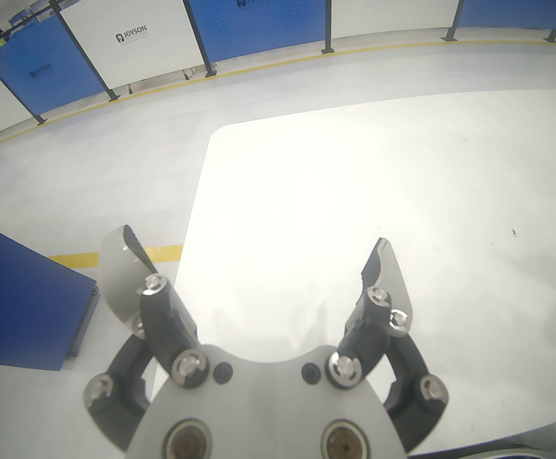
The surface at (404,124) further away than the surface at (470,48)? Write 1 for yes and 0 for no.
0
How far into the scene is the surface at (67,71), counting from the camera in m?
Roughly 2.72 meters
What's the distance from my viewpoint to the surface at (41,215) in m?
Roughly 1.68 meters
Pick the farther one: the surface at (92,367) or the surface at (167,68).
The surface at (167,68)
